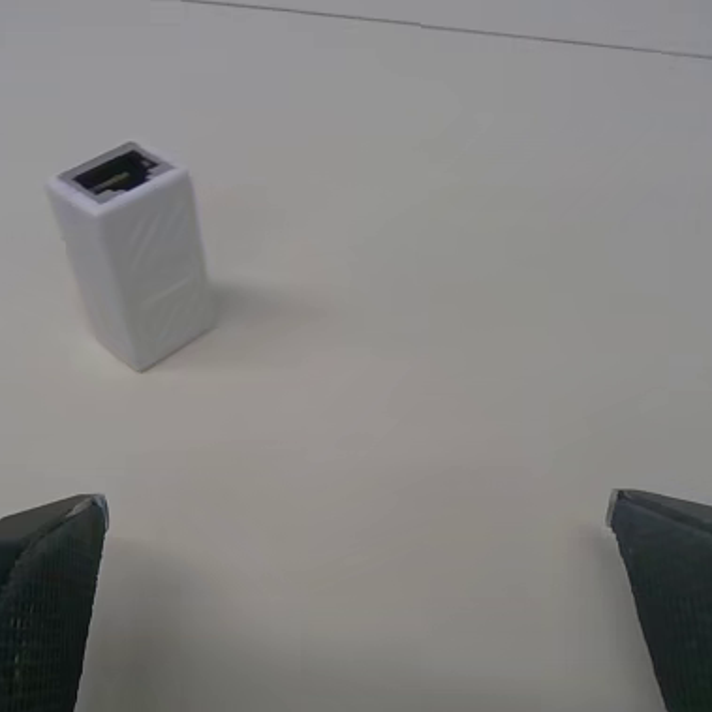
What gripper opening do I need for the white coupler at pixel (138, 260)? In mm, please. Just about 24 mm.
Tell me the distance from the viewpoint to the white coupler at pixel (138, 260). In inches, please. Approximately 4.9 in.
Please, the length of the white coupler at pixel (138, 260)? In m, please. Somewhere around 0.037 m.
